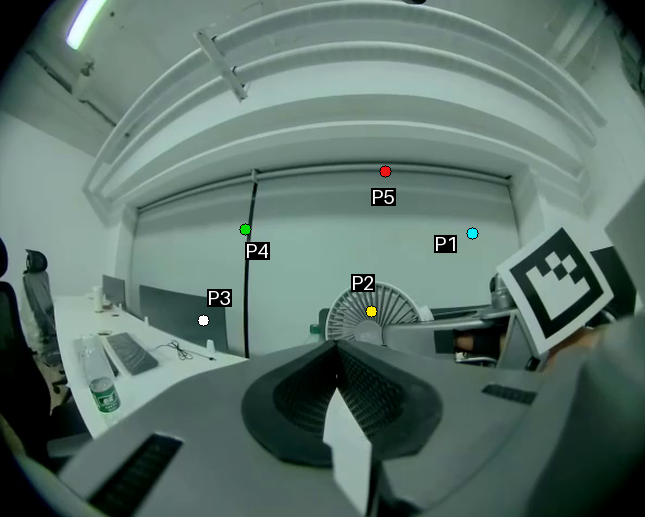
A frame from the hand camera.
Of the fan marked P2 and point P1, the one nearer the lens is the fan marked P2.
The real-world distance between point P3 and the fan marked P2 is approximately 77.1 cm.
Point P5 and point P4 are 92.9 cm apart.
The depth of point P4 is 99.4 cm.
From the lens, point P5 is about 86.0 cm away.
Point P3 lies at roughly 63.3 cm from the camera.
